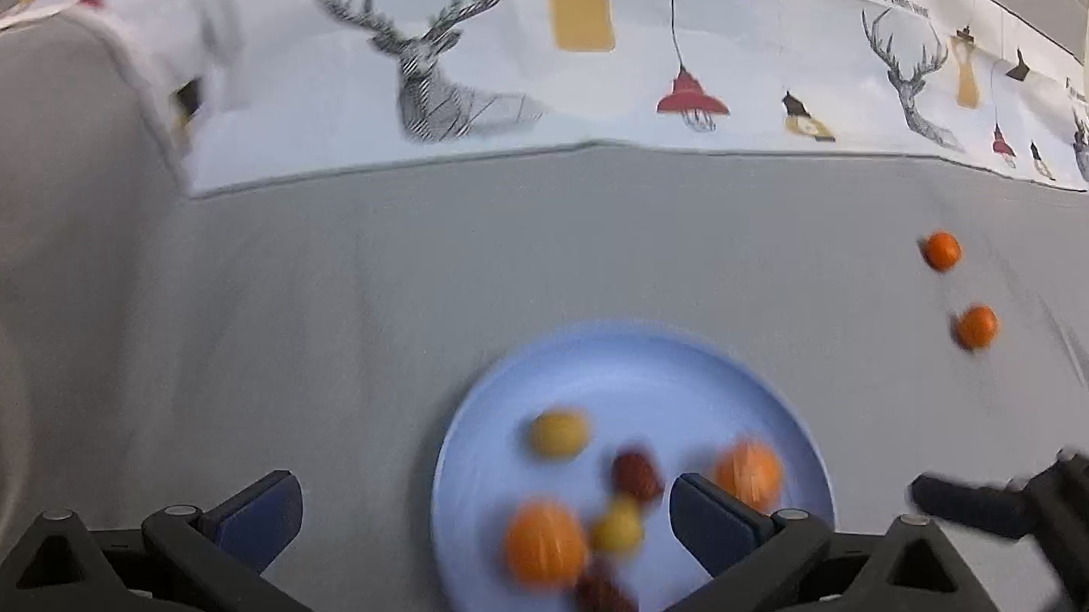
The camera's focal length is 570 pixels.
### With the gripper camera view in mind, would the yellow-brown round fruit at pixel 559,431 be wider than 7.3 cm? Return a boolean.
false

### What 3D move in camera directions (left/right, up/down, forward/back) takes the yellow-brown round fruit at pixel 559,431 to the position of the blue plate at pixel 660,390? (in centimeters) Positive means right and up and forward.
5.8, 1.6, 2.8

